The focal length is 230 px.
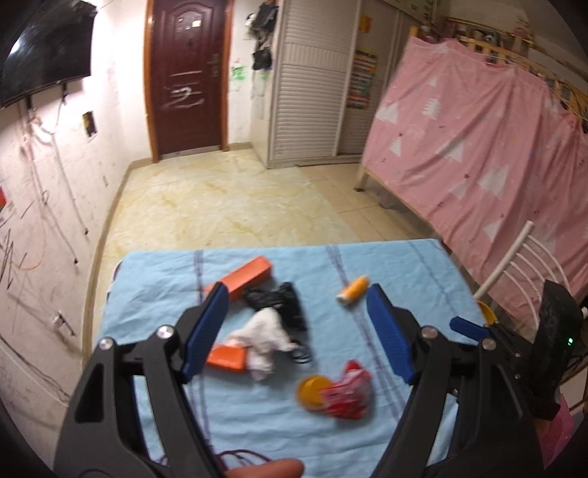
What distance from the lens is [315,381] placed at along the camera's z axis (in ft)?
0.617

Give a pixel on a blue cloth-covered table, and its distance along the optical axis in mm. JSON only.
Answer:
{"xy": [404, 265], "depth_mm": 352}

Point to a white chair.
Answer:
[514, 265]

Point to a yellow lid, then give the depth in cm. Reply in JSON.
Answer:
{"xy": [312, 392], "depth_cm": 17.8}

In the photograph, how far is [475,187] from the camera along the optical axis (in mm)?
1060

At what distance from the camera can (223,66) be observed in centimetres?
176.8

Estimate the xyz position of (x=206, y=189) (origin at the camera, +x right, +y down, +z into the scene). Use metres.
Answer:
(-0.770, -0.366, 1.798)

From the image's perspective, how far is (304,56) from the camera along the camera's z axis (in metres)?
1.513

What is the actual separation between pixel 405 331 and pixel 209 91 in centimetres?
258.8

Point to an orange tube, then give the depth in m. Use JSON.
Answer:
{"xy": [353, 289], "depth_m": 0.290}

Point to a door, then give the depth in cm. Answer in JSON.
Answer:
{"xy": [187, 77], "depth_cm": 172.1}

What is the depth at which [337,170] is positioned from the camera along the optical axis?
2318 mm

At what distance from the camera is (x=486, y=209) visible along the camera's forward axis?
1004 mm

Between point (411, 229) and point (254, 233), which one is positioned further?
point (411, 229)

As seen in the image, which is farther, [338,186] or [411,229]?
[338,186]

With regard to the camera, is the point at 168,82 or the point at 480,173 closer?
the point at 480,173

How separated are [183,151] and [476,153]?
2744 millimetres

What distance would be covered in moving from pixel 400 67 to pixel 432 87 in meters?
0.359

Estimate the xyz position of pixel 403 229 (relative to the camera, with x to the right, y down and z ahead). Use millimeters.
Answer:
(853, -27, 1687)

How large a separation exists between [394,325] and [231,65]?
2.558 m

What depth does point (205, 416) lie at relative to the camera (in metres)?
0.156

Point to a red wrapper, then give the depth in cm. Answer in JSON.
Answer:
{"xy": [349, 395], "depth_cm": 16.2}

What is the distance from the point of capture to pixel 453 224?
1.204 meters
